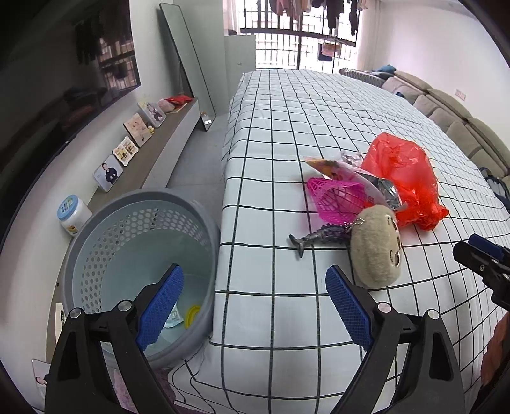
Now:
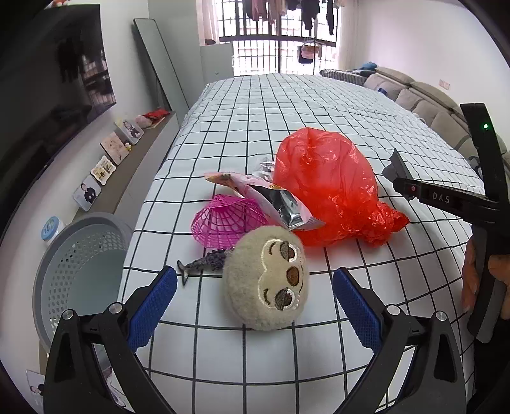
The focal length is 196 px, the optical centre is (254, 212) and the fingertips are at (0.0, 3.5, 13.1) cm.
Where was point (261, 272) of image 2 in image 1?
[388, 237]
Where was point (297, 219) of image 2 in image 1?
[391, 203]
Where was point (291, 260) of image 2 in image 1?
[396, 231]
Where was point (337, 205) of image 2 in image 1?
[415, 195]
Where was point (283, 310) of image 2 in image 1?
[397, 267]
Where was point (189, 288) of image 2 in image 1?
[304, 260]
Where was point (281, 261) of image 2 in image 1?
[394, 231]
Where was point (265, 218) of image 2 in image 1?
[363, 200]
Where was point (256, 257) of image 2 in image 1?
[385, 226]
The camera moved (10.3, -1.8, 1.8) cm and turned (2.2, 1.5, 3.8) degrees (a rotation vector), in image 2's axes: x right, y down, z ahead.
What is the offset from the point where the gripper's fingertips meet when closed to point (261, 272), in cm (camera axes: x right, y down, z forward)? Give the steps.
Match in image 1: (388, 237)
Lens distortion: too large to triangulate
Depth ≈ 11.5 cm
Right of the camera ≈ 0.4 cm
Down from the camera ≈ 3.7 cm
Offset = (right, down, depth) - fingertips = (0.4, 3.7, 11.5) - (0.0, 3.5, 13.1) = (0.4, 0.2, -1.6) cm
Would the fingertips close on that exact spot? yes
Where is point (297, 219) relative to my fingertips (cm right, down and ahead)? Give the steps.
Match in image 1: (391, 203)
Lens distortion: too large to triangulate
Depth ≈ 13.9 cm
Right of the camera = (x - centre x) × depth / focal length = (297 - 254) × 13.9 / 196 = 3.0 cm
Down from the camera = (y - centre y) × depth / focal length = (219 - 212) × 13.9 / 196 = 0.5 cm
Offset = (right, down, depth) - fingertips = (3.0, 0.5, 13.9) - (0.0, 3.5, 13.1) = (3.0, -3.0, 0.8) cm
Would the fingertips close on that exact spot? no
